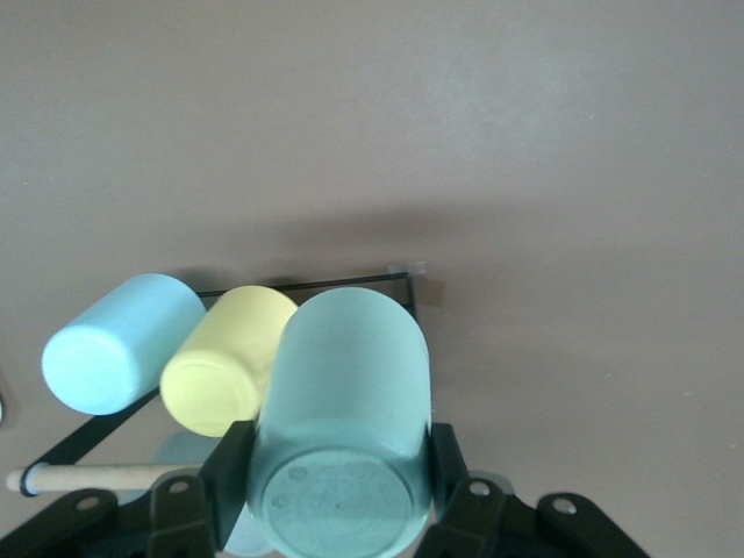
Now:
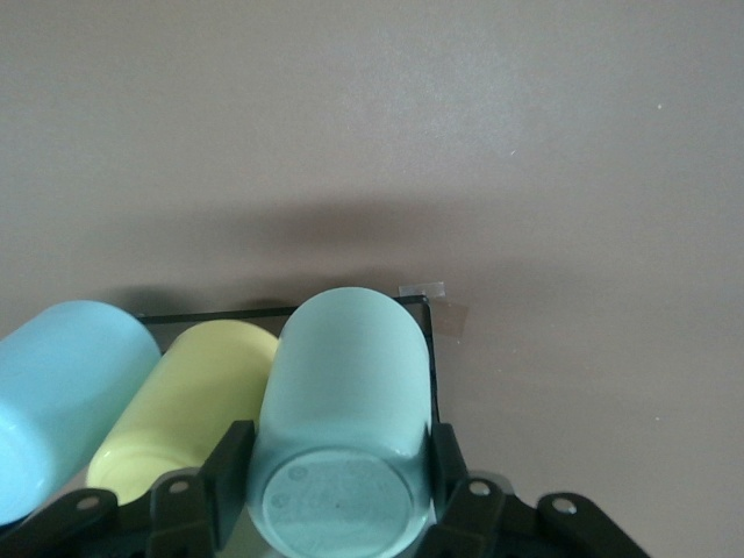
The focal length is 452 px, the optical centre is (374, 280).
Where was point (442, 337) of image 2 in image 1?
[423, 307]
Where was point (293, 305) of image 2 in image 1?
[304, 282]
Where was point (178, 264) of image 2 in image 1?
[217, 251]
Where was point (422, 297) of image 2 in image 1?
[407, 274]
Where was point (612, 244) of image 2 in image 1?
[560, 229]
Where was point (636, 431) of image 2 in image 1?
[591, 387]
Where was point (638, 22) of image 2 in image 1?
[570, 51]
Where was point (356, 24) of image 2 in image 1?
[348, 62]
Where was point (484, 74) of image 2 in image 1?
[449, 96]
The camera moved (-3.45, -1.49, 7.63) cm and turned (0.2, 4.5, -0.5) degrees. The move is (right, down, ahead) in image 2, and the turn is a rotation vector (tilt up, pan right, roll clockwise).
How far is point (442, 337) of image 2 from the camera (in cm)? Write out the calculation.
Same point in image 1: (423, 307)
Lens distortion: small
With the camera's turn undone = (423, 307) rotated by (-0.2, -4.5, 0.5) degrees = (387, 309)
Disparity in x = 387 - 442 = -55 px
Pixels from centre = 387 - 374 = 13 px
Depth = (focal length * move right - pixels from centre * move ahead) / disparity = (452 * (-3.45) - 13 * 7.63) / (-55) = (-1559.4 - 99.19) / (-55) = -1658.59 / (-55) = 30.2 cm
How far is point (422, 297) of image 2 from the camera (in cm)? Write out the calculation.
Same point in image 1: (407, 274)
Lens distortion: small
With the camera's turn undone = (407, 274) rotated by (-0.2, -4.5, 0.5) degrees = (371, 276)
Disparity in x = 371 - 422 = -51 px
Pixels from centre = 371 - 374 = -3 px
Depth = (focal length * move right - pixels from centre * move ahead) / disparity = (452 * (-3.45) - (-3) * 7.63) / (-51) = (-1559.4 - (-22.89)) / (-51) = -1536.51 / (-51) = 30.1 cm
